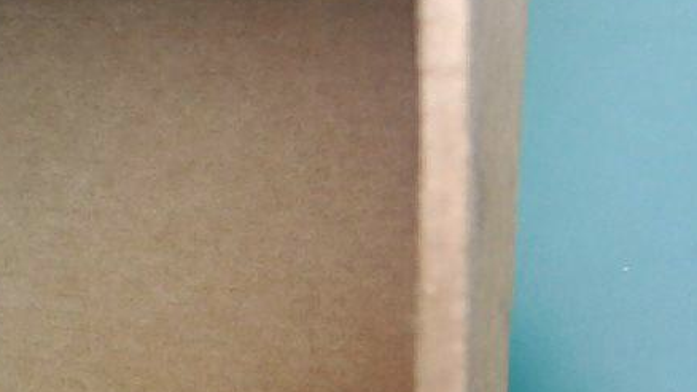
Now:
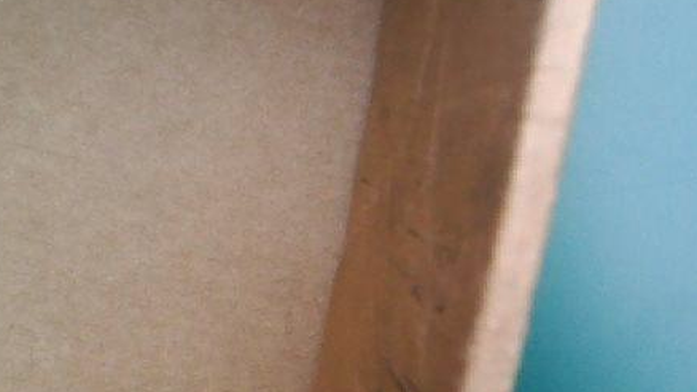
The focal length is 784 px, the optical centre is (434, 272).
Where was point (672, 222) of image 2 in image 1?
[599, 339]
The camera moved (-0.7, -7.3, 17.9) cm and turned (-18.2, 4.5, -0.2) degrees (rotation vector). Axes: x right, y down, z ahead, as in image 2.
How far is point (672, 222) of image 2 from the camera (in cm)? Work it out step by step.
In image 1: (599, 339)
Lens distortion: small
With the camera's turn undone = (599, 339) rotated by (18.2, -4.5, 0.2) degrees = (538, 88)
Parallax in x = 538 - 672 = -134 px
Pixels from centre = 538 - 434 = 104 px
Depth = (focal length · move right - pixels from centre · move ahead) / parallax = (784 · (-0.7) - 104 · 17.9) / (-134) = (-548.8 - 1861.6) / (-134) = -2410.4 / (-134) = 18.0 cm
